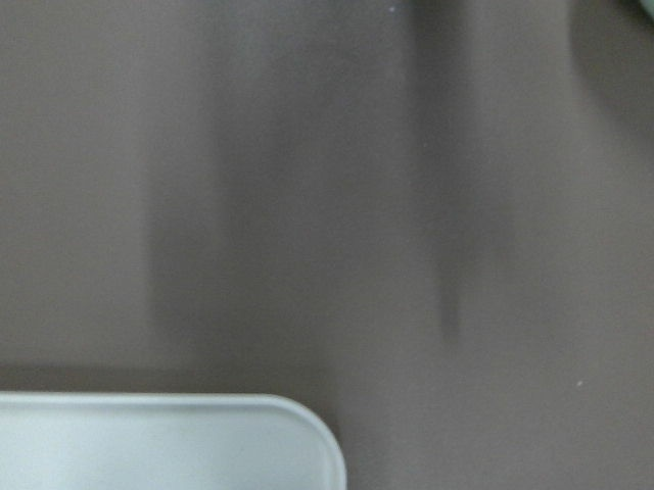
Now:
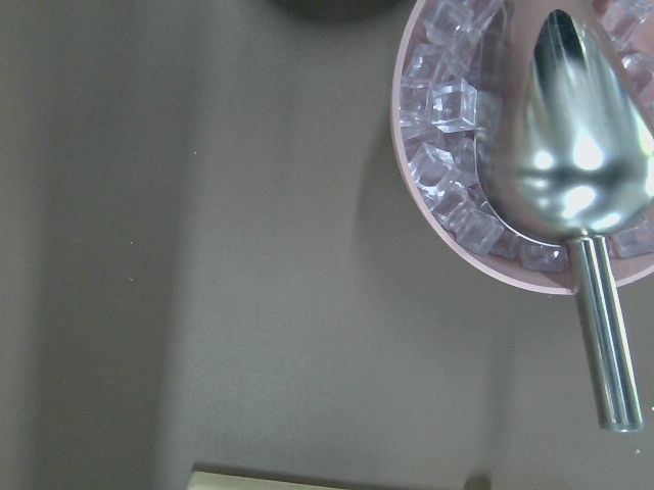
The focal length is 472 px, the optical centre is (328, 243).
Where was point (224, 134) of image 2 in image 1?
[615, 348]
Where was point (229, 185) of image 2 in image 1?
[632, 421]
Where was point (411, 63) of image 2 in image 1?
out of view
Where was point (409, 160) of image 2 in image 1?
out of view
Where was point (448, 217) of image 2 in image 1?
out of view
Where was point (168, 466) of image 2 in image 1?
out of view
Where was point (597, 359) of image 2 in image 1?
out of view
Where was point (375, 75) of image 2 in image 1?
out of view
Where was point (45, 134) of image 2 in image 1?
[362, 395]
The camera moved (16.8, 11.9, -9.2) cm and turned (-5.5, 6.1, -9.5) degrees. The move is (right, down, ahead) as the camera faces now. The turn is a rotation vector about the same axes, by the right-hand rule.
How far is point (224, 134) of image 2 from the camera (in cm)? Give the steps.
In image 1: (615, 348)
Lens distortion: small
Corrected for the turn = (615, 348) rotated by (5.5, -6.1, 9.5) degrees = (530, 336)
Disparity in x = 530 - 224 = 306 px
Pixels from centre = 530 - 328 = 202 px
Depth = (focal length * move right - pixels from centre * move ahead) / disparity = (472 * 16.8 - 202 * (-9.2)) / 306 = (7929.6 - (-1858.4)) / 306 = 9788 / 306 = 32.0 cm
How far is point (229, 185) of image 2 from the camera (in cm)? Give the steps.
In image 1: (632, 421)
Lens distortion: small
Corrected for the turn = (632, 421) rotated by (5.5, -6.1, 9.5) degrees = (530, 402)
Disparity in x = 530 - 229 = 301 px
Pixels from centre = 530 - 328 = 202 px
Depth = (focal length * move right - pixels from centre * move ahead) / disparity = (472 * 16.8 - 202 * (-9.2)) / 301 = (7929.6 - (-1858.4)) / 301 = 9788 / 301 = 32.5 cm
